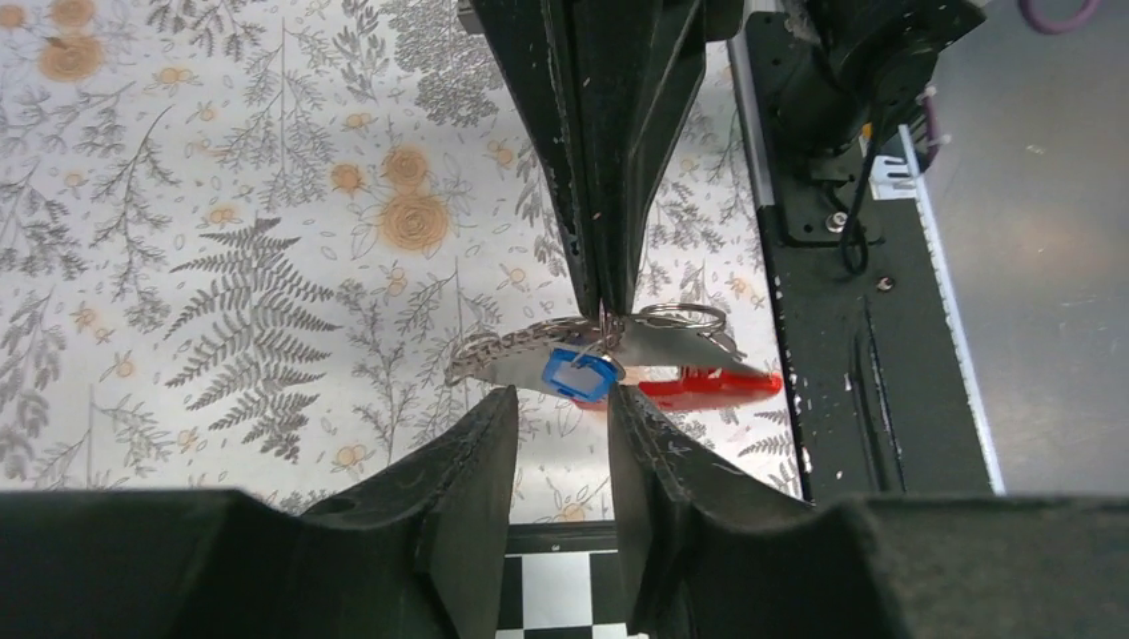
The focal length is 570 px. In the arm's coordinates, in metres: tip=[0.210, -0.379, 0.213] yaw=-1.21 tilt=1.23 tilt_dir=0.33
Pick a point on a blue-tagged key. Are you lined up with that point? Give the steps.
Blue-tagged key: pixel (582, 376)
Where the gripper would land if lowered straight down: (557, 401)
Gap right in the image ≈ 0.007 m
Gap up in the image ≈ 0.007 m
Image right, in the arm's axes = (cos(yaw), sin(yaw)) = (cos(-1.21), sin(-1.21)) = (0.353, -0.936)
Image up, in the arm's axes = (-sin(yaw), cos(yaw)) = (0.936, 0.353)
Move = gap right × image right + gap up × image up = 0.007 × (0.353, -0.936) + 0.007 × (0.936, 0.353) = (0.009, -0.004) m
Target = tip + move = (0.210, -0.379) + (0.009, -0.004) = (0.219, -0.383) m
Distance to move = √(0.009² + (-0.004)²) = 0.010 m
Lined up (within 0.02 m)? 0.010 < 0.02, so yes
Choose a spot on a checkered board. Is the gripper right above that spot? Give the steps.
Checkered board: pixel (562, 585)
Where the gripper would land if lowered straight down: (557, 401)
Gap right in the image ≈ 0.016 m
Gap up in the image ≈ -0.057 m
Image right, in the arm's axes = (cos(yaw), sin(yaw)) = (cos(-1.21), sin(-1.21)) = (0.353, -0.936)
Image up, in the arm's axes = (-sin(yaw), cos(yaw)) = (0.936, 0.353)
Move = gap right × image right + gap up × image up = 0.016 × (0.353, -0.936) + (-0.057) × (0.936, 0.353) = (-0.048, -0.035) m
Target = tip + move = (0.210, -0.379) + (-0.048, -0.035) = (0.162, -0.414) m
Distance to move = √((-0.048)² + (-0.035)²) = 0.059 m
Lined up (within 0.02 m)? 0.059 ≥ 0.02, so no
